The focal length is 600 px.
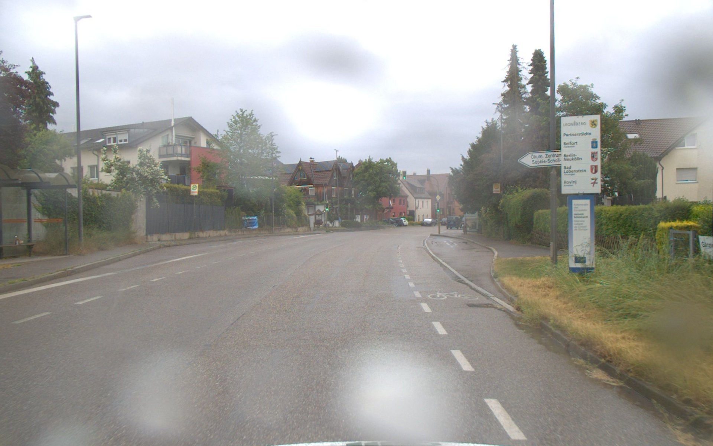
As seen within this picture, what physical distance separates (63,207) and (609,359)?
2204cm

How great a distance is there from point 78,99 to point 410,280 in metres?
14.0

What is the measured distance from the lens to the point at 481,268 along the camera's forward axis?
734 inches

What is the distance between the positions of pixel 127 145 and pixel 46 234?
3699 centimetres

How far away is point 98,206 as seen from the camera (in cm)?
2579

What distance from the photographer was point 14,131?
62.7 ft

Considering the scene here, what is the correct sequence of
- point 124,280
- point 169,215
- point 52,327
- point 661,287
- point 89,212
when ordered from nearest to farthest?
1. point 661,287
2. point 52,327
3. point 124,280
4. point 89,212
5. point 169,215

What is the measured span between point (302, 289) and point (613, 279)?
6.87 m

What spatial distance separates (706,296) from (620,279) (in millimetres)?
1131

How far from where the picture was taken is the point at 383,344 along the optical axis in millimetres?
7530

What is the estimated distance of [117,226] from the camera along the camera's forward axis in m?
27.4

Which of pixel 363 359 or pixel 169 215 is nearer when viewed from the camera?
pixel 363 359

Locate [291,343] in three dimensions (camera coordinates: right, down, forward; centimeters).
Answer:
(-90, 151, 766)

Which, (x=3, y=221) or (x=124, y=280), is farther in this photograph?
(x=3, y=221)

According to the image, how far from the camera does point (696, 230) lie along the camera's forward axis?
13469mm

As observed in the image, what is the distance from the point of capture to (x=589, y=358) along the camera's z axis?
6.75 m

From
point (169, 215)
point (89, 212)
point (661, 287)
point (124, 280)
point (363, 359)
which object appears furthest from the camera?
point (169, 215)

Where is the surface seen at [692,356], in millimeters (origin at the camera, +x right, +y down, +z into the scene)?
(3136, 1245, 5692)

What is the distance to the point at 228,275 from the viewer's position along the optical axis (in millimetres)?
16305

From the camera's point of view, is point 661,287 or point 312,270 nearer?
point 661,287

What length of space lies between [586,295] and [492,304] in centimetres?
251

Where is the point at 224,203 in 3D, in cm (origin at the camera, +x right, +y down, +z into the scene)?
(-1012, -114, 4387)

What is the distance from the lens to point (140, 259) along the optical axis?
22.0m
